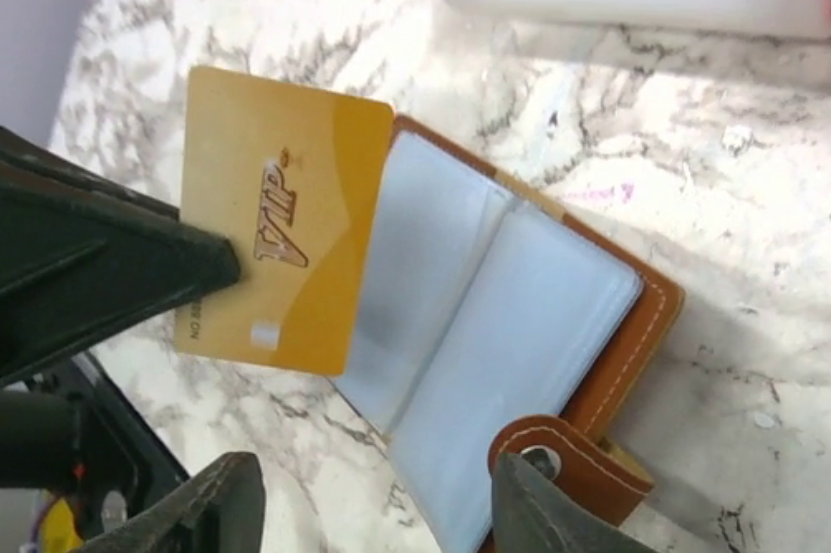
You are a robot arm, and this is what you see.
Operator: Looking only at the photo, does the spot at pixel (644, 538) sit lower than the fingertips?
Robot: yes
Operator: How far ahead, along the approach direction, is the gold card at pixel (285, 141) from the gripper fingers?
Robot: 8.9 centimeters
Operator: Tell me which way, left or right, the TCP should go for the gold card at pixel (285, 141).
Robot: left
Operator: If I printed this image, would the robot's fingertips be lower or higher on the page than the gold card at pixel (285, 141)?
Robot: lower
